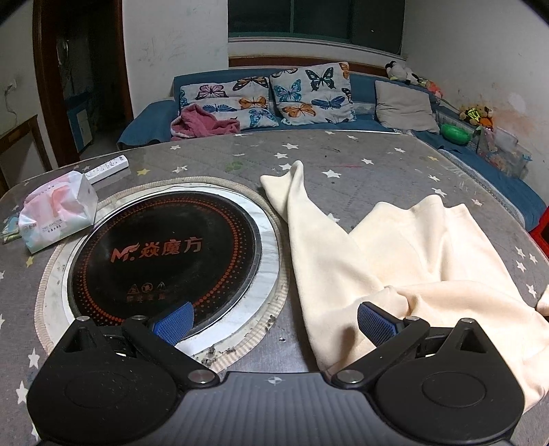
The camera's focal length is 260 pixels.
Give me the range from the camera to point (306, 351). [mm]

~183 millimetres

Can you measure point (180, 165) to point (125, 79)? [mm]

~1752 millimetres

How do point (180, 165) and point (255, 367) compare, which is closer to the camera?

point (255, 367)

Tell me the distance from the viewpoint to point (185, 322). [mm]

~125 millimetres

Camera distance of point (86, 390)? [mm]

~42 millimetres

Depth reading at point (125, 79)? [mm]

~1378 millimetres

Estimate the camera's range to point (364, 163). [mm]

~425 millimetres

